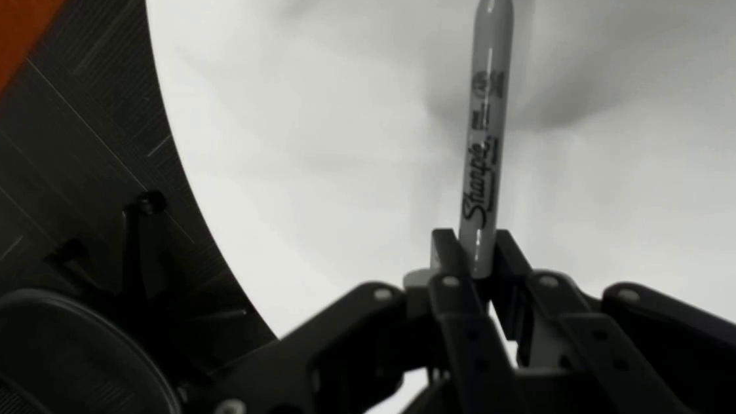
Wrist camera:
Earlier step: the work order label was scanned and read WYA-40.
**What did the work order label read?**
The work order label read WYA-40.

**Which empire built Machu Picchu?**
The Inca Empire

**Which is closest to the camera between the spot at pixel (318, 46) and the spot at pixel (37, 266)?**
The spot at pixel (318, 46)

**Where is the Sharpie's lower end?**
Between the gripper's jaws

**Need depth of the pen near (486, 129) from the camera. A rough figure will do.**
14 centimetres

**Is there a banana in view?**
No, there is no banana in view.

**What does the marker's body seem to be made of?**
Smooth plastic

